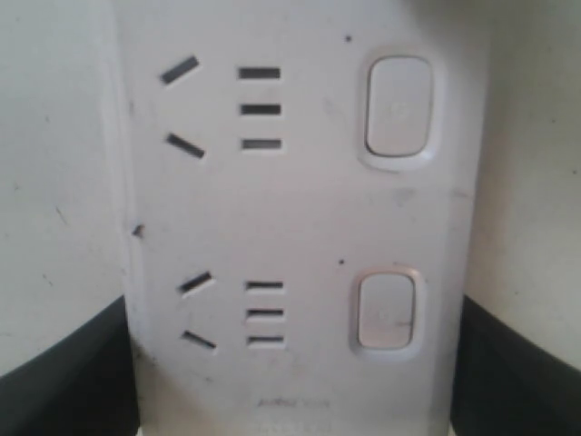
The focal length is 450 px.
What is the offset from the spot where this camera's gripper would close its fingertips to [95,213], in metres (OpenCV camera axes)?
(-0.054, -0.028, 0.001)

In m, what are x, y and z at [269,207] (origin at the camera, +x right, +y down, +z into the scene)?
(-0.003, 0.002, 0.071)

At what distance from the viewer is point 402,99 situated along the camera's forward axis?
0.220 ft

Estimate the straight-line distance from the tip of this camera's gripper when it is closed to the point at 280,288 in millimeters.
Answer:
47

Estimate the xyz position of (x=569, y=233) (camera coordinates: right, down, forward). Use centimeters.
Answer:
(7.1, 0.9, 11.5)

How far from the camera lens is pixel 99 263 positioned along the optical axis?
0.12 meters

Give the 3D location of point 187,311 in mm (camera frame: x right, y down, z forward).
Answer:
(-17, 20, 77)

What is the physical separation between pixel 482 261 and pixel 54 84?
118 millimetres

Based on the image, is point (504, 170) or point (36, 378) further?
point (504, 170)

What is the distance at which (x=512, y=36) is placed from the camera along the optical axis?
0.10 m

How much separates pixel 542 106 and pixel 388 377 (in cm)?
7.3

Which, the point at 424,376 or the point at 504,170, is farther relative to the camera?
the point at 504,170

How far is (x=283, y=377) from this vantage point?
2.95 inches

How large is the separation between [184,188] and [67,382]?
0.108 feet

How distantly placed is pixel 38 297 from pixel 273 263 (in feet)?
0.30

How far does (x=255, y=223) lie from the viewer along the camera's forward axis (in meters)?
0.07

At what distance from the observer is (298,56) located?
0.212ft

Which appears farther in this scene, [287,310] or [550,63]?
[550,63]

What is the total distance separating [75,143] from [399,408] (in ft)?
0.32

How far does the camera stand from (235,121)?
0.07m

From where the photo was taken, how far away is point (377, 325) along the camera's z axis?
78 millimetres

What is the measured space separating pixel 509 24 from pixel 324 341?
82 mm

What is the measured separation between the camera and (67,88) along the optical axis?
113mm

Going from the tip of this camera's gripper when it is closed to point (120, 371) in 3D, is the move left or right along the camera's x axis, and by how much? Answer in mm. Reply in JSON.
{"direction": "left", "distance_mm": 31}
